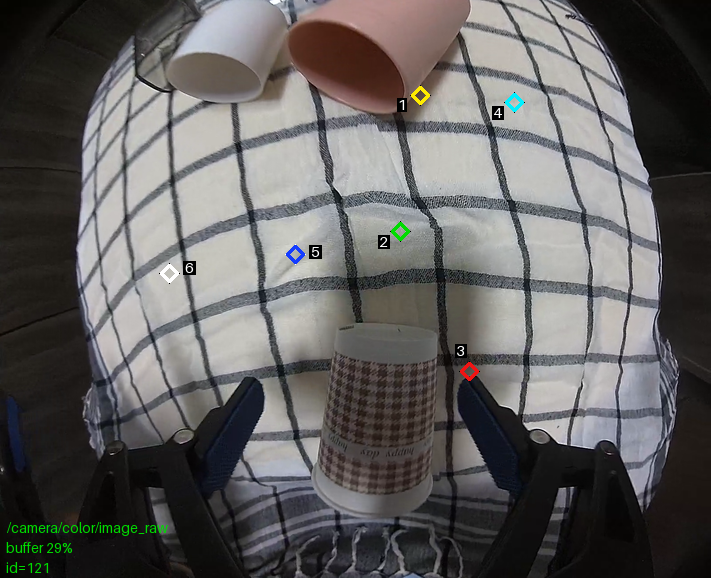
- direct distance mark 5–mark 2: 6.2 centimetres
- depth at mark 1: 13.0 centimetres
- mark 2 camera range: 14.9 centimetres
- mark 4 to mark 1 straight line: 6.7 centimetres
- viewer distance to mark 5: 15.6 centimetres
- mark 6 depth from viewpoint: 16.6 centimetres
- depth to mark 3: 16.3 centimetres
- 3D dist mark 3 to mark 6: 22.1 centimetres
